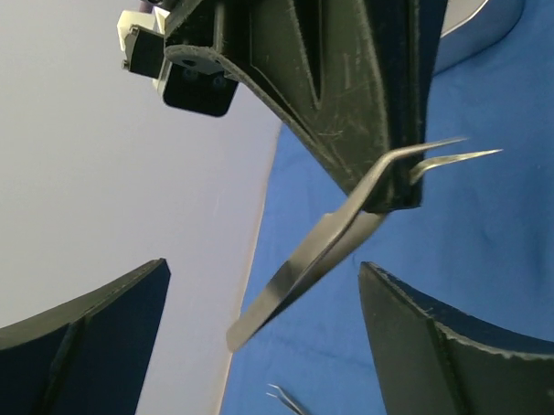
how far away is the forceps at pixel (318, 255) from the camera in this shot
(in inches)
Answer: Looks like 4.0 inches.
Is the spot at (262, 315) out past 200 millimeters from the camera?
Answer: no
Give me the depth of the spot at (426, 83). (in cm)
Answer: Looks like 9.7 centimeters.
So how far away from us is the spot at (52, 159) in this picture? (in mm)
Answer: 520 millimeters.
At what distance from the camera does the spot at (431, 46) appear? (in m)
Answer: I'd say 0.099 meters.
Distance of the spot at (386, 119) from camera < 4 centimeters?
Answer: no
